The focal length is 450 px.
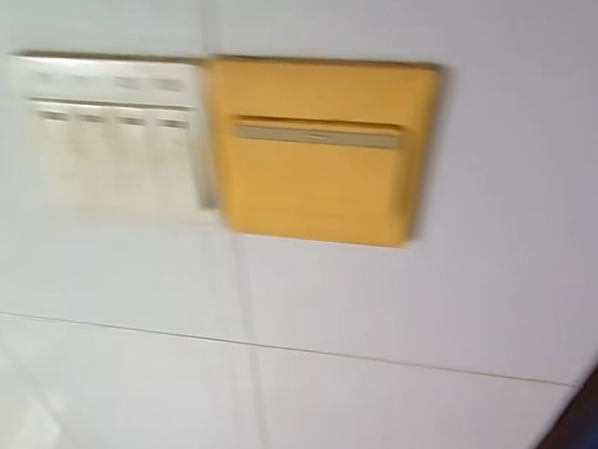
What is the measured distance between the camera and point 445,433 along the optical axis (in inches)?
38.04

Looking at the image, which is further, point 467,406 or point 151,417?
point 151,417

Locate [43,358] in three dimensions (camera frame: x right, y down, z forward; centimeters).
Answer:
(-57.6, 30.3, 100.9)

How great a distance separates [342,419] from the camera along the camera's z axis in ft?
3.533

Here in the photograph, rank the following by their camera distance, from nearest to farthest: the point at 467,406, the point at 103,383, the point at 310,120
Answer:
the point at 310,120 → the point at 467,406 → the point at 103,383

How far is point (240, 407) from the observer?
3.655 ft

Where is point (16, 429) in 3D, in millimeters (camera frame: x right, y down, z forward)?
(-626, 454, 991)

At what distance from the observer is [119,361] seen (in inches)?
42.05

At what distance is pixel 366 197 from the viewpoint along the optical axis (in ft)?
0.611

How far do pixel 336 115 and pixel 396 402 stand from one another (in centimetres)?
99.7

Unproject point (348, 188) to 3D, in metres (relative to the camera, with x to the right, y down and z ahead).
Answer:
(0.020, -0.015, 0.185)

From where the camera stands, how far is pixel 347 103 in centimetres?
16.7

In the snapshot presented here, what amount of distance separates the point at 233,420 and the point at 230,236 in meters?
1.003

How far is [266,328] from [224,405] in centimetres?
92.3

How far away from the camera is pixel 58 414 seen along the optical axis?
1.015 metres

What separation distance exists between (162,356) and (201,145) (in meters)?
1.028

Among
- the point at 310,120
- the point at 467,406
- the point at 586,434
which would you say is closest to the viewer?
the point at 310,120

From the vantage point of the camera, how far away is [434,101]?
0.167 meters

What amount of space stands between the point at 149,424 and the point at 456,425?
2.309ft

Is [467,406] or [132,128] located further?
[467,406]

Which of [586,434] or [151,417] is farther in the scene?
[586,434]

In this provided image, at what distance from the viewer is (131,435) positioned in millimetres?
1054

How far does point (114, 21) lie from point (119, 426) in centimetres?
89.1
